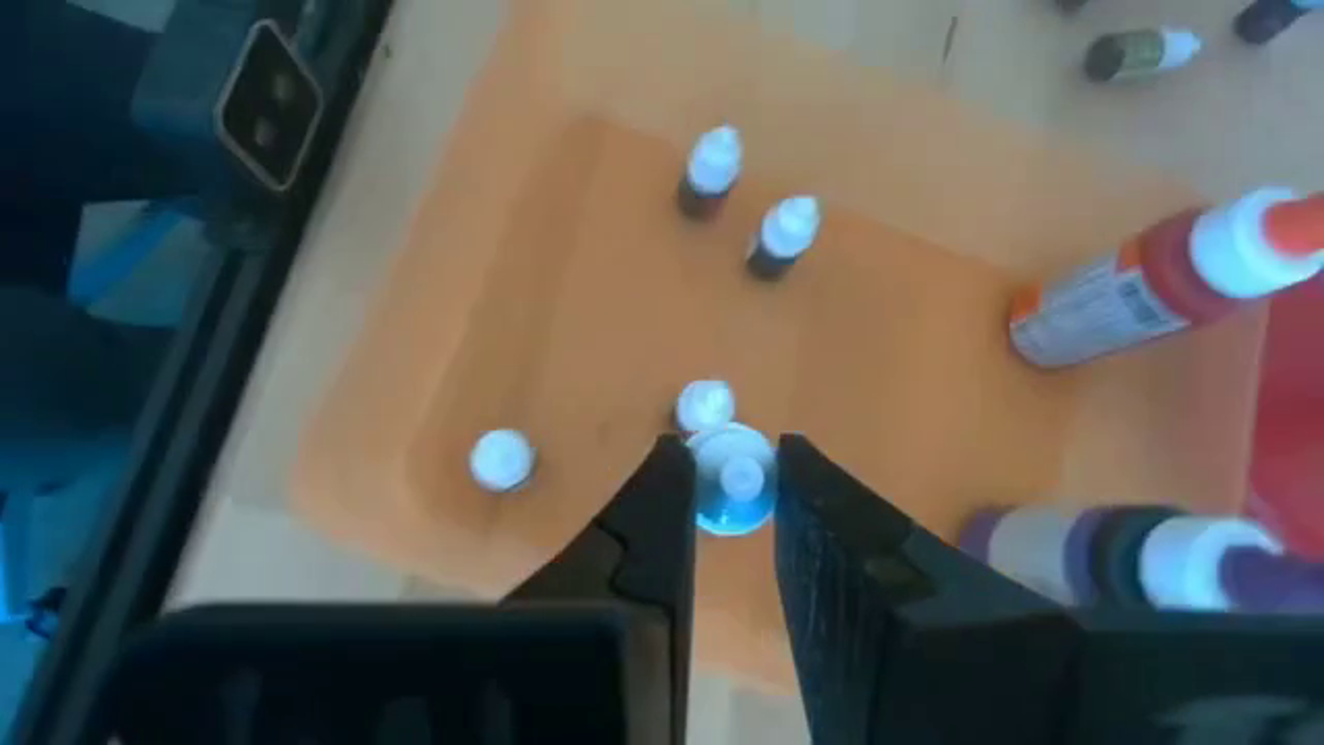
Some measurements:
width of the white cap at 503,452 in scene: 0.7 inches
